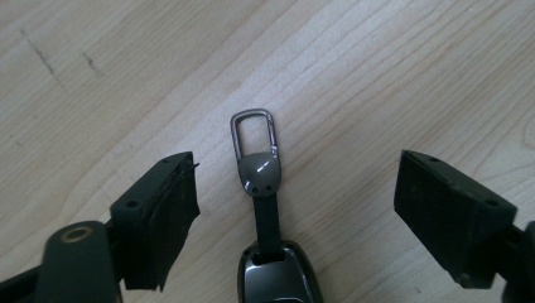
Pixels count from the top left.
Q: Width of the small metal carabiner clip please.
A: 20 millimetres
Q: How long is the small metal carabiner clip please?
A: 44 millimetres
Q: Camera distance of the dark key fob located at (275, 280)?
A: 126 millimetres
